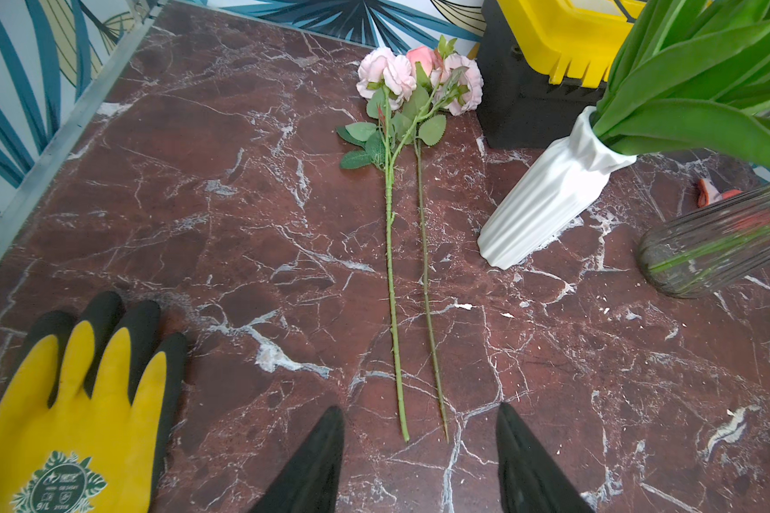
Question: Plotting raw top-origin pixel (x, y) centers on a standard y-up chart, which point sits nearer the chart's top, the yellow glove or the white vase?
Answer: the yellow glove

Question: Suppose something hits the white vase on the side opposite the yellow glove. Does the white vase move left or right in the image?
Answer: left

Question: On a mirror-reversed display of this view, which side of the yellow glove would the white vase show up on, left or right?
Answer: left

